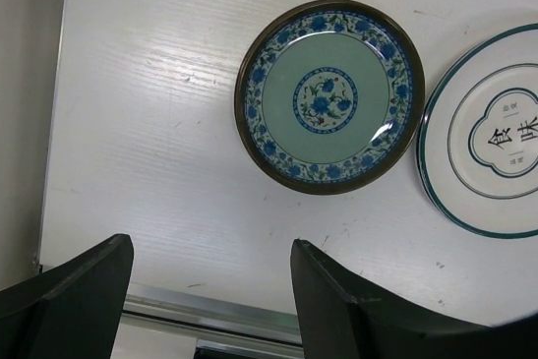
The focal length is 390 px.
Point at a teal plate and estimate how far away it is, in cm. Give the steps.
Position in the image: (329, 88)
Edges: (278, 181), (380, 11)
Span in the image = sqrt((380 - 278)^2 + (181 - 11)^2) = 198 px
Real span: about 14.8 cm
Depth = focal length * real span / span in the image = 390 * 14.8 / 198 = 29.2 cm
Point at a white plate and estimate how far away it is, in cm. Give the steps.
Position in the image: (478, 135)
Edges: (478, 45), (478, 232)
Span in the image = 232 - 45 = 187 px
Real span: about 16.0 cm
Depth = focal length * real span / span in the image = 390 * 16.0 / 187 = 33.4 cm
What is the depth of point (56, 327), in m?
0.09
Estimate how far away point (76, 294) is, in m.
0.10
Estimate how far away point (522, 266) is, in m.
0.38
